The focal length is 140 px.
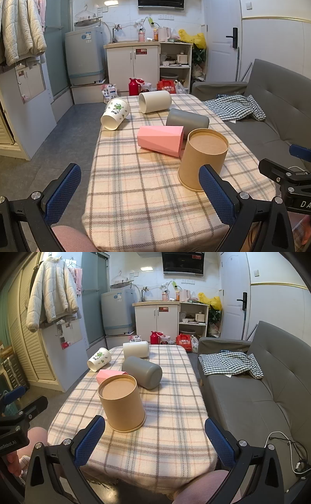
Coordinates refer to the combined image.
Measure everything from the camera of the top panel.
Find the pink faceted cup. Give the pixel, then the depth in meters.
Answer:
(161, 140), 0.301 meters

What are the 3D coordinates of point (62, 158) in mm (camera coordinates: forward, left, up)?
(958, 737, -267)

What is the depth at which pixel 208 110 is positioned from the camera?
1.756 feet

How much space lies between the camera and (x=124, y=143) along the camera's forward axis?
35.8cm

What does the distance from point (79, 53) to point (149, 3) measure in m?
1.305

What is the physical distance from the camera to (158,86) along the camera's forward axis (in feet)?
6.341

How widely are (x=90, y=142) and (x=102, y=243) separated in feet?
3.722

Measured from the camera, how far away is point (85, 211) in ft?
0.625

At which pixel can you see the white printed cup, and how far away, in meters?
(115, 116), 0.382 meters

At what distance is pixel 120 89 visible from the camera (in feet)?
6.474

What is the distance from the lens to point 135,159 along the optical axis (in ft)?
1.016

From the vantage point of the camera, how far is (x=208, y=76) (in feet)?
6.918

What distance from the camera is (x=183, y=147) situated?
351 millimetres

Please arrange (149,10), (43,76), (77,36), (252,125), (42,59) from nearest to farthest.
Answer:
1. (252,125)
2. (42,59)
3. (43,76)
4. (77,36)
5. (149,10)

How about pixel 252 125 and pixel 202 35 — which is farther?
pixel 202 35

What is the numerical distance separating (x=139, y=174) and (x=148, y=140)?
0.256 ft

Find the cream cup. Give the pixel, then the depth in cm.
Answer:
(155, 101), 47.2 cm

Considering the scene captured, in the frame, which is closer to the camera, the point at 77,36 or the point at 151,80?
the point at 77,36

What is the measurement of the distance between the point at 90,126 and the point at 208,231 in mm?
1442

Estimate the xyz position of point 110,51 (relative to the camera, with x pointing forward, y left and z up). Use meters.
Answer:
(1.678, 0.581, 1.009)
